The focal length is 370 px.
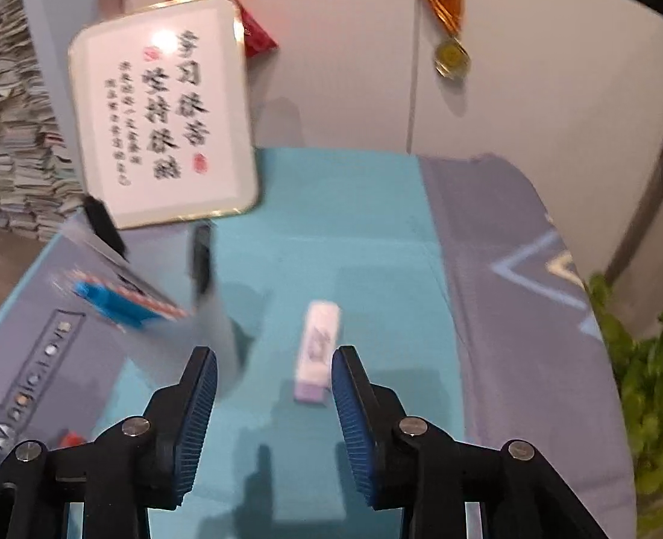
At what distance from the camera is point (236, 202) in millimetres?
370

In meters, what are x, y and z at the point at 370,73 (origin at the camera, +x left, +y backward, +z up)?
(-0.074, -0.554, 0.321)

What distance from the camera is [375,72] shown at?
21.72 inches

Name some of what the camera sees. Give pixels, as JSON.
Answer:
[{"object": "cup", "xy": [195, 343]}]

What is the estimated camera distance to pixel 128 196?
346 mm

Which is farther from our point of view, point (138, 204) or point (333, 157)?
point (333, 157)

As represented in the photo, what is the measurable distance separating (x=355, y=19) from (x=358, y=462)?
60.0cm

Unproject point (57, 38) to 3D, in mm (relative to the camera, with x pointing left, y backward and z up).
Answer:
(525, -480, 466)

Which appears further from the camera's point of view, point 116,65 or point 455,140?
point 455,140

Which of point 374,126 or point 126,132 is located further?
point 374,126

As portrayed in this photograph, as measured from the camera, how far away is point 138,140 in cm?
32.9

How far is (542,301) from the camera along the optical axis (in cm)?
29.9

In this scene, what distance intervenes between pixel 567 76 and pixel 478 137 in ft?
0.682

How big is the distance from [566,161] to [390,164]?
0.398m

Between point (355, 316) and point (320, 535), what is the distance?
0.164 meters

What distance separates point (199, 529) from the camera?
168 mm

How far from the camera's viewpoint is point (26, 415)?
0.197 m

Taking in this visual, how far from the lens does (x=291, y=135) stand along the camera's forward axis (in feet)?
2.162
